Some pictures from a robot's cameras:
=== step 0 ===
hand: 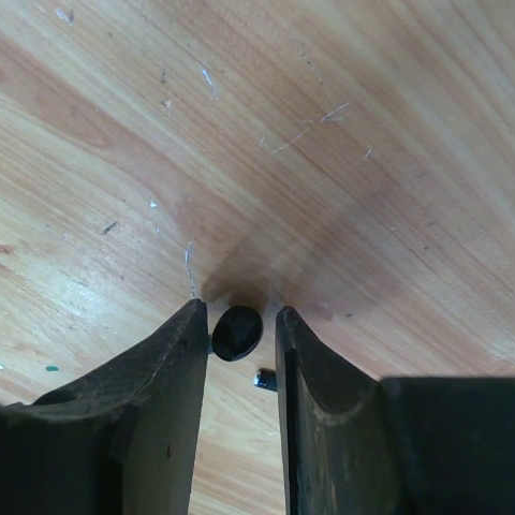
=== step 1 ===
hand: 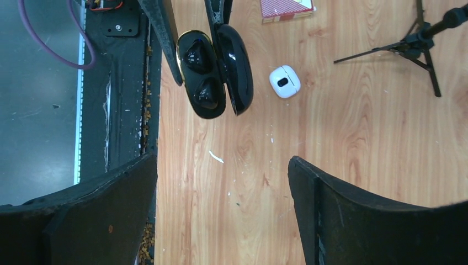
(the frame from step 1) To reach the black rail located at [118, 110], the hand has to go left.
